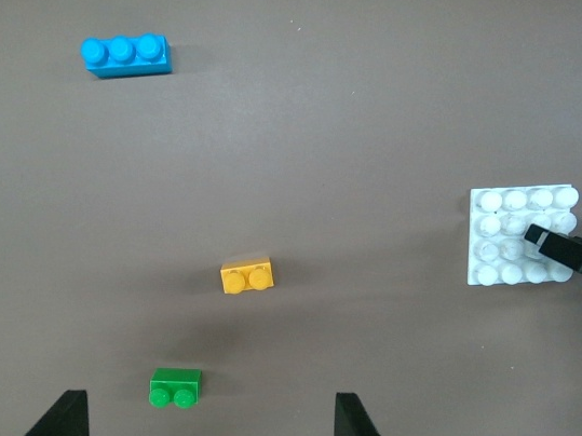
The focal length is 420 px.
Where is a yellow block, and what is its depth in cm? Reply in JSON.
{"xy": [247, 275], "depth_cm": 51.5}
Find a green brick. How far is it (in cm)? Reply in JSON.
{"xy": [173, 384], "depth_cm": 54.2}
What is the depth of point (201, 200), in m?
0.541
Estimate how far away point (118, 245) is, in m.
0.551
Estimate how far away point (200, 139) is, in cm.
52.9
